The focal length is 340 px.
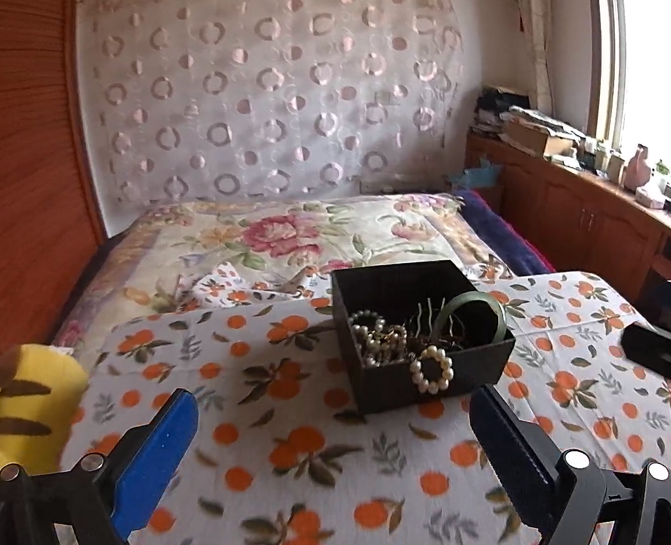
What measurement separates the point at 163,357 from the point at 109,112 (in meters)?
2.08

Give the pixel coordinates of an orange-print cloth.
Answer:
(291, 460)

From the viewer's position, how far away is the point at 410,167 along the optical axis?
2.13m

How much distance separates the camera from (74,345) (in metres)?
0.57

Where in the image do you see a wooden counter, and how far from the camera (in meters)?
(611, 217), 1.085 meters

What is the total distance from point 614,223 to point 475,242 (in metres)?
0.70

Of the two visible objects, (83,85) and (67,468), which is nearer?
(67,468)

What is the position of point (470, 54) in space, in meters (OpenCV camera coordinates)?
(0.898, -1.476, 1.801)

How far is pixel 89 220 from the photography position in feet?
3.26

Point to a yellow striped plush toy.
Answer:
(12, 415)

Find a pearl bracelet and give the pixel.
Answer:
(431, 369)

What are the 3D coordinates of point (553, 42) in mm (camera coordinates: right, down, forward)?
(1391, -1515, 1464)

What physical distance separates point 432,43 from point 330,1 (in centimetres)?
68.3

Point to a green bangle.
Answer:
(470, 314)

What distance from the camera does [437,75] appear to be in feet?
6.06

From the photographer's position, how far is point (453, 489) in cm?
18.9

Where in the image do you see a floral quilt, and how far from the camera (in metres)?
(291, 239), 1.124 metres

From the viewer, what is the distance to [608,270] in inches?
44.60

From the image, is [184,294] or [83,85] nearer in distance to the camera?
[184,294]

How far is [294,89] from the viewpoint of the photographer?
179.4cm

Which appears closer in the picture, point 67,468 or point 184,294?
point 67,468

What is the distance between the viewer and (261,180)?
6.714 ft

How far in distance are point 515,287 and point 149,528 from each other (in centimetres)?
46.0
